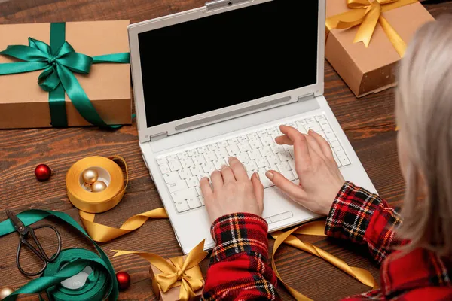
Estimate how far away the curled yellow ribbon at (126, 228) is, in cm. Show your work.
Edges: (81, 221), (167, 218)
Real size: about 12.8 cm
Size in the image = sqrt((167 - 81)^2 + (221 - 218)^2) = 86 px
Focal length: about 1080 px
Depth = focal length * real size / size in the image = 1080 * 12.8 / 86 = 160.7 cm
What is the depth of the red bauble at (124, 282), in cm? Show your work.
Edges: (122, 271), (122, 291)
Real size: about 2.9 cm
Size in the image = 291 - 271 = 20 px
Depth = focal length * real size / size in the image = 1080 * 2.9 / 20 = 156.6 cm
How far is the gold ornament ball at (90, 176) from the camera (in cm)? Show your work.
Edges: (81, 176), (98, 176)
Real size: about 2.4 cm
Size in the image = 98 - 81 = 17 px
Depth = focal length * real size / size in the image = 1080 * 2.4 / 17 = 152.5 cm
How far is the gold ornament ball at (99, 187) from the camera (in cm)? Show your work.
Edges: (91, 186), (106, 186)
Real size: about 2.3 cm
Size in the image = 106 - 91 = 15 px
Depth = focal length * real size / size in the image = 1080 * 2.3 / 15 = 165.6 cm
